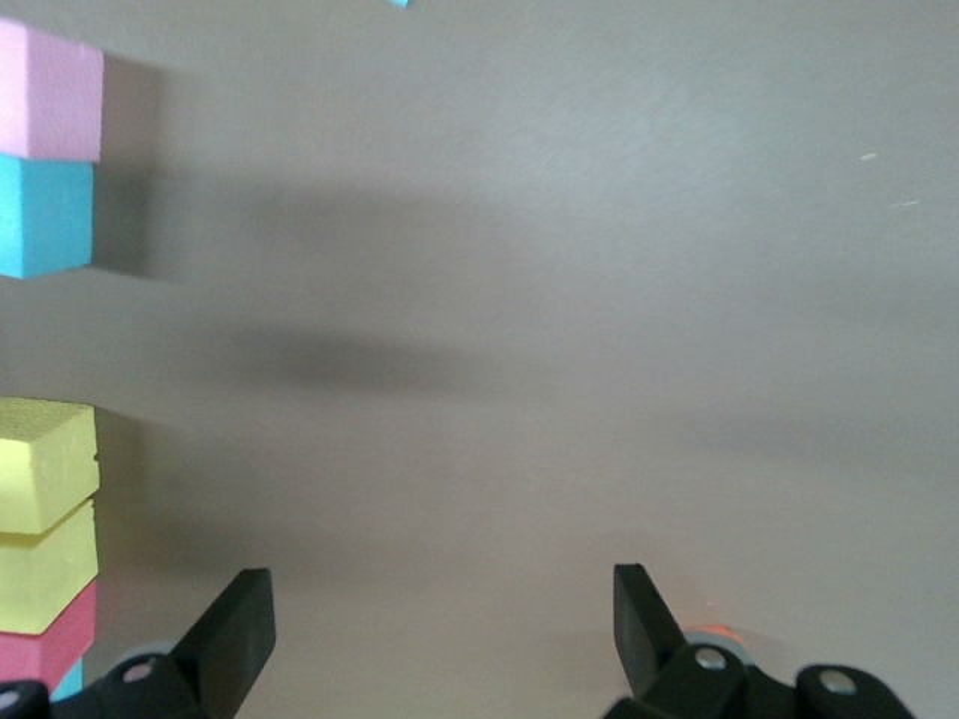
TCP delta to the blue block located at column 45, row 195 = left by 22cm, up by 13cm and forward by 16cm
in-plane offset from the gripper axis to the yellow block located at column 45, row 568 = left by 26cm and down by 9cm
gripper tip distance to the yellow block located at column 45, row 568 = 34cm
